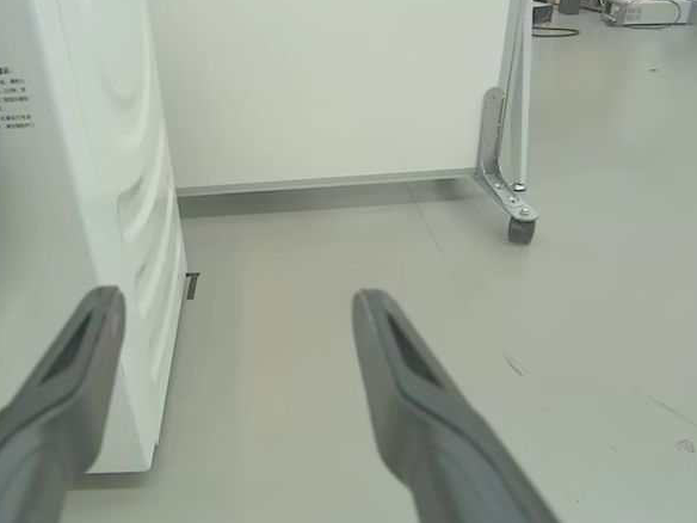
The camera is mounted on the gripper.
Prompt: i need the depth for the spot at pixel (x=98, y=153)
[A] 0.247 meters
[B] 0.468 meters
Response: B

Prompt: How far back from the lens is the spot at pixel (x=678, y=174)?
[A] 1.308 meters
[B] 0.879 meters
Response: A

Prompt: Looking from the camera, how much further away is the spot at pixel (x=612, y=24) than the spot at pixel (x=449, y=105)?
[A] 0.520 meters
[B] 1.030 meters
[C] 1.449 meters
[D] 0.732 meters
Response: C

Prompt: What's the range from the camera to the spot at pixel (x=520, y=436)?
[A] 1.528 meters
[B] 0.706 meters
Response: B

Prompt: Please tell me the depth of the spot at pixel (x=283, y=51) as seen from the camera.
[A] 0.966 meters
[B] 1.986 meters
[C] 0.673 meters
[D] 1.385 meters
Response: A

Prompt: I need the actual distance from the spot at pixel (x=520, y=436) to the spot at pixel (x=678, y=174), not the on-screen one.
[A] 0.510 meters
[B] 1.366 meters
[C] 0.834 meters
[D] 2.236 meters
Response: C

